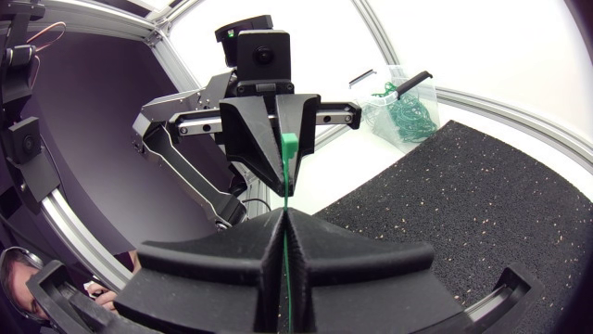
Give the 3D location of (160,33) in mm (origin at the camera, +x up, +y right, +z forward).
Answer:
(453, -470, 577)

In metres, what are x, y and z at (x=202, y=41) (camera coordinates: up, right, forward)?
(0.437, -0.324, 0.667)

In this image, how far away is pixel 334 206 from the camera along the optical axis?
0.484 metres

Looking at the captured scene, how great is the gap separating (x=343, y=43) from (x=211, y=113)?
742mm

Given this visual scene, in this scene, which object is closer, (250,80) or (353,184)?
(250,80)

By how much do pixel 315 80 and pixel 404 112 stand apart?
411mm

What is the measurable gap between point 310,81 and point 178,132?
0.692 metres

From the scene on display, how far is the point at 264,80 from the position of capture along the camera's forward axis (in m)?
0.171

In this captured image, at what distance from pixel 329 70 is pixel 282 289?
73.6cm

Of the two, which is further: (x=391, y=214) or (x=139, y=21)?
(x=139, y=21)

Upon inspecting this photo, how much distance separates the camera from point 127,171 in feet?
4.132

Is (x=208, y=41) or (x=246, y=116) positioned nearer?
(x=246, y=116)

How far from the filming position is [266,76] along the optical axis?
170 millimetres

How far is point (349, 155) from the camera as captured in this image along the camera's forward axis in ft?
2.138

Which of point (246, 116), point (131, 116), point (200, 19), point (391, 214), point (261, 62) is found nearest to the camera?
point (246, 116)

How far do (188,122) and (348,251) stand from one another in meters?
0.155

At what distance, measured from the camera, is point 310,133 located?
0.167 metres

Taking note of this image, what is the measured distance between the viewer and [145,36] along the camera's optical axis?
0.552m

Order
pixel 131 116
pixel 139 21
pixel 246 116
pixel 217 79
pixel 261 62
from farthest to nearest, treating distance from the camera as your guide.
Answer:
1. pixel 131 116
2. pixel 139 21
3. pixel 217 79
4. pixel 261 62
5. pixel 246 116

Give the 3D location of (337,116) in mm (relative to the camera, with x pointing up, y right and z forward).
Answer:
(34, 43, 176)

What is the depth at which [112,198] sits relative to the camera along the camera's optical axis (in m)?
1.036

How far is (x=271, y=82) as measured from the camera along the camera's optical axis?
6.70 inches

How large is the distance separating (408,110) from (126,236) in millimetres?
1590
